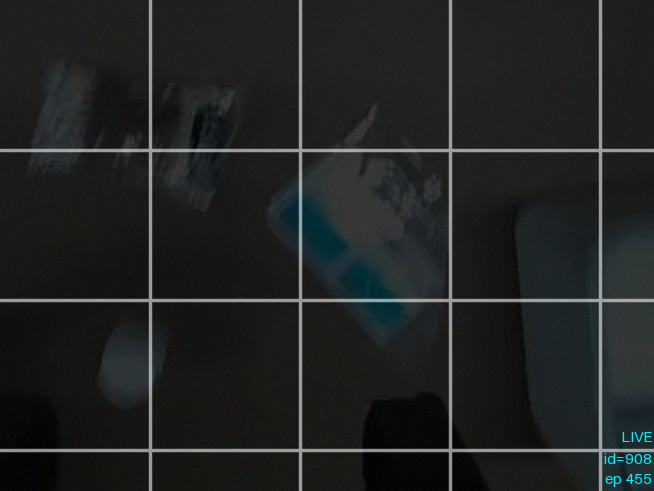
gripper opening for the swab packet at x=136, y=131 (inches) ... 2.6
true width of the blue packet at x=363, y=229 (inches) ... 4.4
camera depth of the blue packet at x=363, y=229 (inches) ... 17.0
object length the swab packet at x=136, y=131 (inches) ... 4.5
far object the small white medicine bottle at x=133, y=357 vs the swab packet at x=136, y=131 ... swab packet
